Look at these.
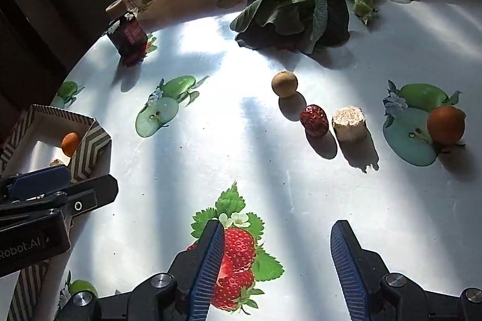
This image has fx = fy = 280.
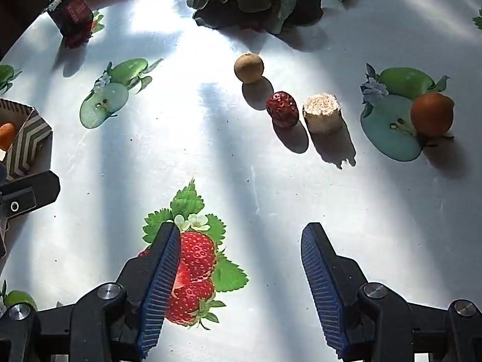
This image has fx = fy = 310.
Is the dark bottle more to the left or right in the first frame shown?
left
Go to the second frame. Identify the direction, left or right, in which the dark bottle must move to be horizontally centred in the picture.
right
